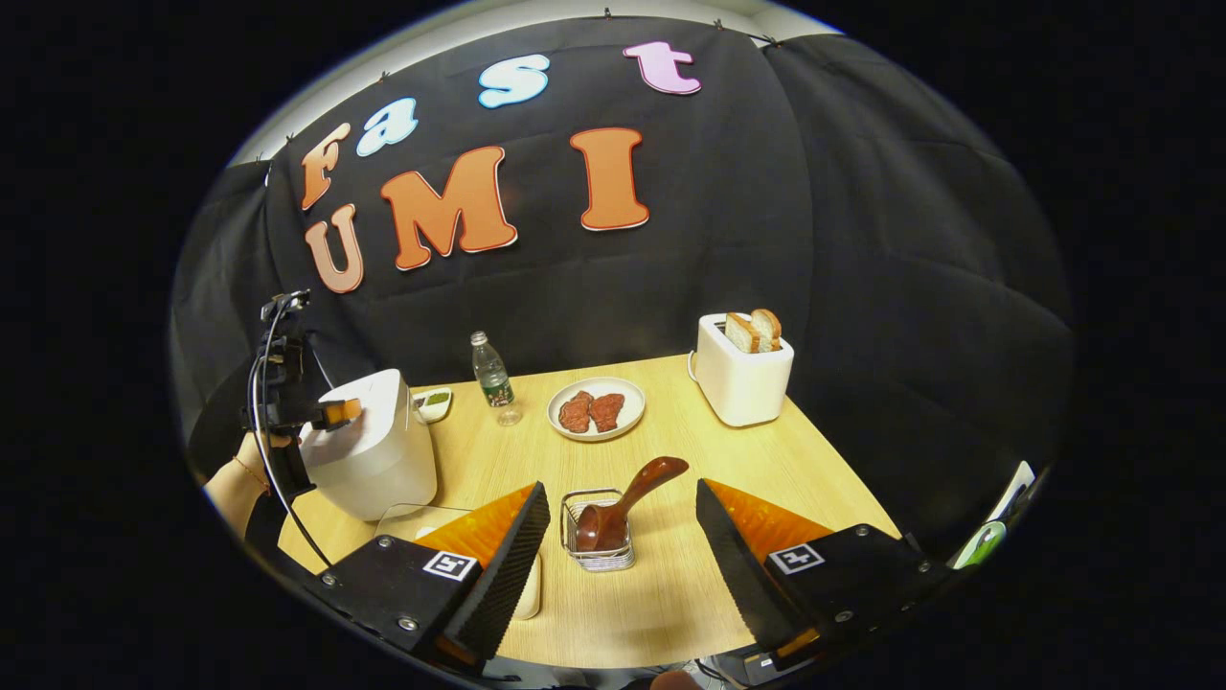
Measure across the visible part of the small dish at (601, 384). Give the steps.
Actual span: about 21.3 cm
Opposite edges: (549, 421), (645, 397)
Span in pixels = sqrt((645 - 549)^2 + (421 - 397)^2) = 99 px
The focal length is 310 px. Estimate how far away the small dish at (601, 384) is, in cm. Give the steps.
Depth = focal length * actual span / span in pixels = 310 * 21.3 / 99 = 66.7 cm
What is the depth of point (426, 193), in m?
0.577
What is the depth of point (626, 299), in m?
0.777
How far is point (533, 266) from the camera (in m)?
0.718
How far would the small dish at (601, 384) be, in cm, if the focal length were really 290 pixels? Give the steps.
Depth = focal length * actual span / span in pixels = 290 * 21.3 / 99 = 62.4 cm
